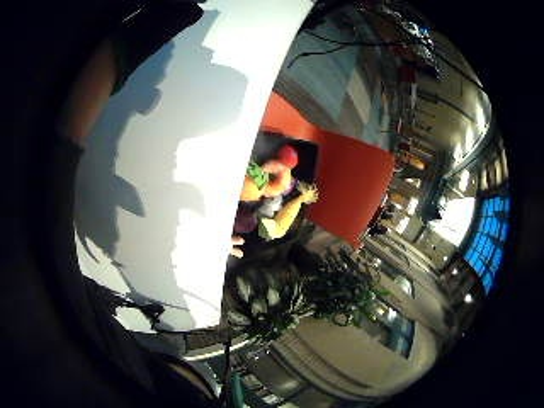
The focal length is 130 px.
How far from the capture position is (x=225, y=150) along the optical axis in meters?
0.08

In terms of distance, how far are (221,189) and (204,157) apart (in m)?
0.03

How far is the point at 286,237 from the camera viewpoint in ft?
1.71

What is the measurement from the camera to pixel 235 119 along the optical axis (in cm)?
7.0

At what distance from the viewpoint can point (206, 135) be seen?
0.215ft

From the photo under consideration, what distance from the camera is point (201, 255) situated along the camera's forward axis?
0.341 ft

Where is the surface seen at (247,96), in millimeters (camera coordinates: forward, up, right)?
(66, 63, -18)

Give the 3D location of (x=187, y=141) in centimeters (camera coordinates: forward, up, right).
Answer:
(6.1, 3.2, -5.1)

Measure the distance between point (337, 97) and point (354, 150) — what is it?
1209 millimetres

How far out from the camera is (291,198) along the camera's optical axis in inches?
19.04

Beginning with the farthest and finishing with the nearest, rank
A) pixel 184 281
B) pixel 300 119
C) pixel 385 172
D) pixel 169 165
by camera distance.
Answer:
pixel 300 119 > pixel 385 172 > pixel 184 281 > pixel 169 165

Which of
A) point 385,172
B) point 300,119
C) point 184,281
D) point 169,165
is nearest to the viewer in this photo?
point 169,165

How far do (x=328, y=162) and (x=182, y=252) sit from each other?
1.607 ft

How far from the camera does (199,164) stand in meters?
0.07

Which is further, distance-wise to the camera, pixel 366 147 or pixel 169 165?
pixel 366 147

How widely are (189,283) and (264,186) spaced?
0.934 ft

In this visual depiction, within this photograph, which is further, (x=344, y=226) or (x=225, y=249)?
(x=344, y=226)

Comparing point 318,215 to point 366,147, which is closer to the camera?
point 366,147

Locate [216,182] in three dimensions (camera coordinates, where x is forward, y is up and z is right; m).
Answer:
(0.083, 0.010, -0.041)

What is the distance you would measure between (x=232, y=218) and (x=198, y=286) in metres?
0.11

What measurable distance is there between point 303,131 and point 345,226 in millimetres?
403

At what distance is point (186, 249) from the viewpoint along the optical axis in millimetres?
92

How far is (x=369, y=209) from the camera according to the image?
0.39 metres
